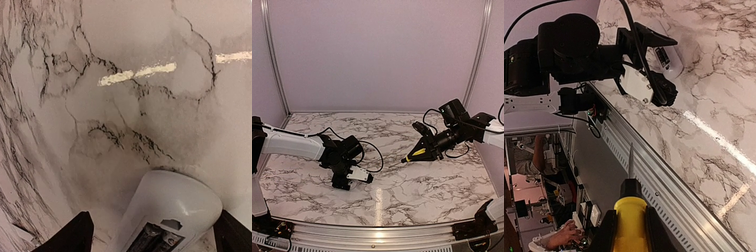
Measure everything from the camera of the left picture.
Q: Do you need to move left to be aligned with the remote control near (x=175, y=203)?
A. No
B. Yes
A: A.
